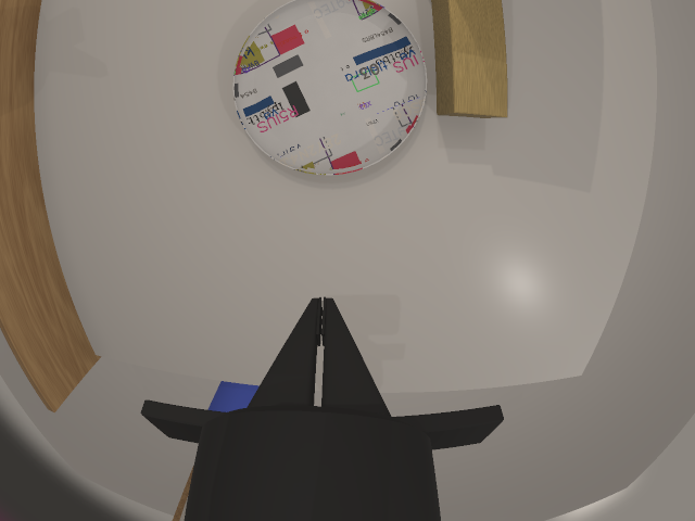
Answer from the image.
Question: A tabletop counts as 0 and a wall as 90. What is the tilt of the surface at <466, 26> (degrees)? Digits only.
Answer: 0

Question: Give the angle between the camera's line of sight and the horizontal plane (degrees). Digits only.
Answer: 66

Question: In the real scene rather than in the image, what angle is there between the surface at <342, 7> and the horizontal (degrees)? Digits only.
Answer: 35

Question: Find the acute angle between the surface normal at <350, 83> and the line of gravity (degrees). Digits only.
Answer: 0

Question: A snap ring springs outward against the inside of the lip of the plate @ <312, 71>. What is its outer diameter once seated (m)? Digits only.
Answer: 0.157

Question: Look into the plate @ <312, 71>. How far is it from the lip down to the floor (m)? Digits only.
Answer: 0.013

